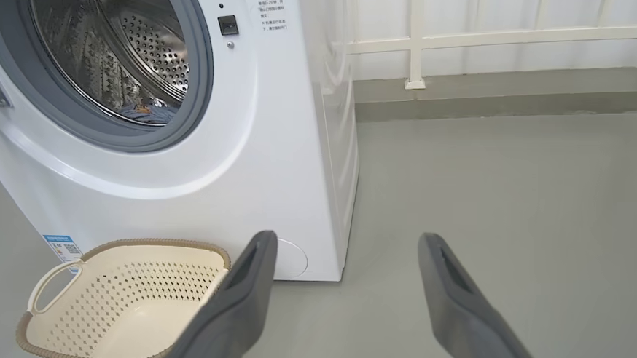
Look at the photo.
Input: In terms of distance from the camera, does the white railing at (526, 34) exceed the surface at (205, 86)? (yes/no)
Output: yes
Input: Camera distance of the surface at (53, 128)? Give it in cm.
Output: 54.1 centimeters
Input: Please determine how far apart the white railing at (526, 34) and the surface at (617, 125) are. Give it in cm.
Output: 36.7 centimeters
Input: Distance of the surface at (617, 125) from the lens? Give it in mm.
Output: 938 millimeters
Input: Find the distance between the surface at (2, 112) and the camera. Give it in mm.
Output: 533 millimeters
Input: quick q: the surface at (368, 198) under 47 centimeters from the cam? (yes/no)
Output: no
